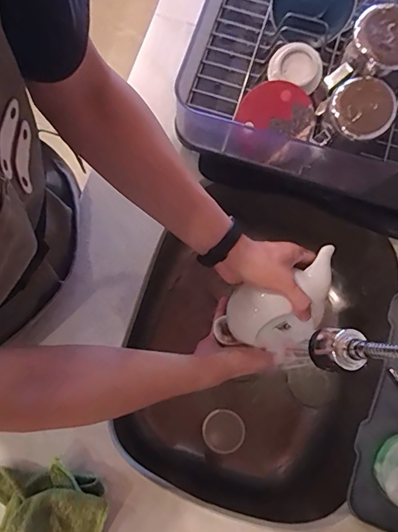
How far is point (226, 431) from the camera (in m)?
0.710
